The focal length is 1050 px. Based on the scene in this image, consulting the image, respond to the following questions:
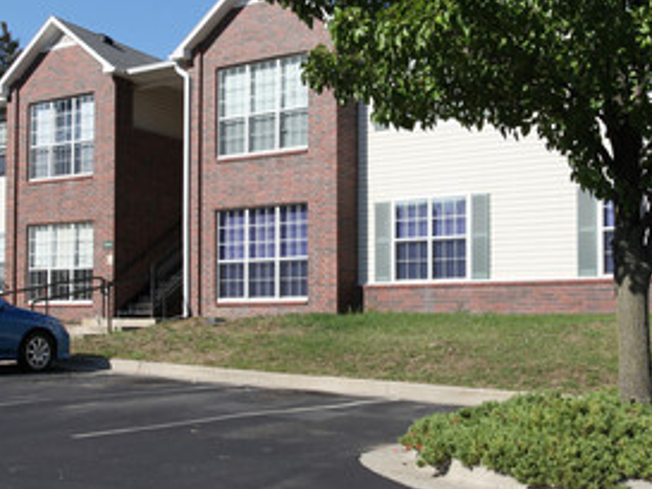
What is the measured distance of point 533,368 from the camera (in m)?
15.0

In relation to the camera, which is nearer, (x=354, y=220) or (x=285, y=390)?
(x=285, y=390)

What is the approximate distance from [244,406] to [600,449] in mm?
6118

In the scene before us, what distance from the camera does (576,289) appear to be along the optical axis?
19240 mm

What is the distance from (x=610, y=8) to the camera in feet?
25.0

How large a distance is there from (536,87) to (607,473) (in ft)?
10.2

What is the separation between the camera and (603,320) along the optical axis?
17.6 m

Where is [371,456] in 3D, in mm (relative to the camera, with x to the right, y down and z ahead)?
(398, 1824, 9320)

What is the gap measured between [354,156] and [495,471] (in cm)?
1450

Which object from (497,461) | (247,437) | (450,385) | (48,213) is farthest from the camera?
(48,213)

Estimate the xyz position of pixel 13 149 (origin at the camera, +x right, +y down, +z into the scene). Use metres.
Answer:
(-8.09, -2.49, 27.41)

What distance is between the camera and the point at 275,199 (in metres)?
22.5

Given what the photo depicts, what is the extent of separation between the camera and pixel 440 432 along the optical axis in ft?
28.0

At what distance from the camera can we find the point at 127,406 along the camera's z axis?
501 inches

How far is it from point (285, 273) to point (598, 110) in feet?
47.1

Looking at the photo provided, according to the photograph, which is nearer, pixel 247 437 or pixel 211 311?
pixel 247 437

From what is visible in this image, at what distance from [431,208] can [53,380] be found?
8.40m

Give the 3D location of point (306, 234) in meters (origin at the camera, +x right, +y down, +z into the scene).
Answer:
(-0.39, -0.22, 22.21)

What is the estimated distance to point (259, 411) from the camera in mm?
12519

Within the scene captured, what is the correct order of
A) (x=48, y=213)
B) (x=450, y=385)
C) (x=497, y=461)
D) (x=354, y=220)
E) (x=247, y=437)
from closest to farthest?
(x=497, y=461) → (x=247, y=437) → (x=450, y=385) → (x=354, y=220) → (x=48, y=213)

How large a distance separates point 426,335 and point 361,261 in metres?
4.55

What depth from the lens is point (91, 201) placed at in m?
25.6

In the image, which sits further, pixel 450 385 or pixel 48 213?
pixel 48 213
